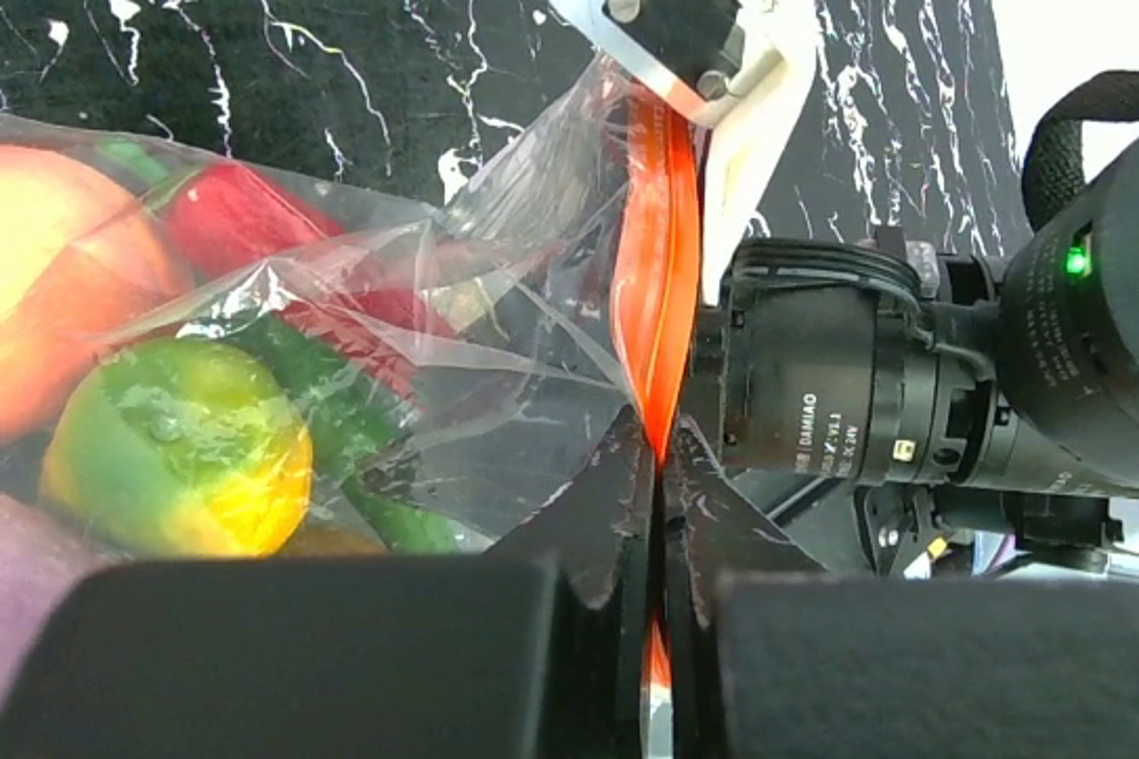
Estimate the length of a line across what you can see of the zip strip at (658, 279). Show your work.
True span ≈ 1.5 cm
Endpoints: (614, 275), (698, 283)
Span in the image = √((698 − 614)² + (283 − 275)²) = 84 px
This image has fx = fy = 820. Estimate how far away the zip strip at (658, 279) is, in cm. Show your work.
Depth = focal length × true span / span in the image = 820 × 1.5 / 84 = 14.6 cm
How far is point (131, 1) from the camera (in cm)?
26.7
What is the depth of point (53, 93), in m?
0.251
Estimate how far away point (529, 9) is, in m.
0.378
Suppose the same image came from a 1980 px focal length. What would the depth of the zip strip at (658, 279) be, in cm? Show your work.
Depth = focal length × true span / span in the image = 1980 × 1.5 / 84 = 35.4 cm
